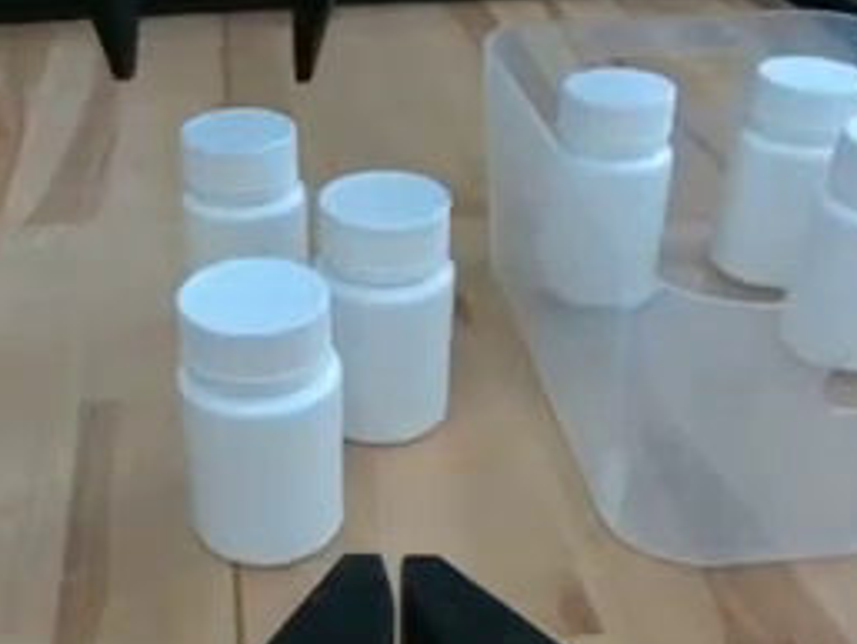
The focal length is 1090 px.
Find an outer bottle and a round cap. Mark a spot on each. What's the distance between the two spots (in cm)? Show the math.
Outer bottle: pixel (388, 268), depth ≈ 28.7 cm
Round cap: pixel (378, 205), depth ≈ 29.1 cm
Offset in the image plane ≈ 1.8 cm
Depth offset = 29.1 - 28.7 = 0.4 cm
Straight-line distance = √(offset in the image plane² + depth offset²) = √(1.8² + 0.4²) = 1.8 cm
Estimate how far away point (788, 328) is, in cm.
22.5
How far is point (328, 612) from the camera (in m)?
0.091
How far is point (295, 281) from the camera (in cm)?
25.9
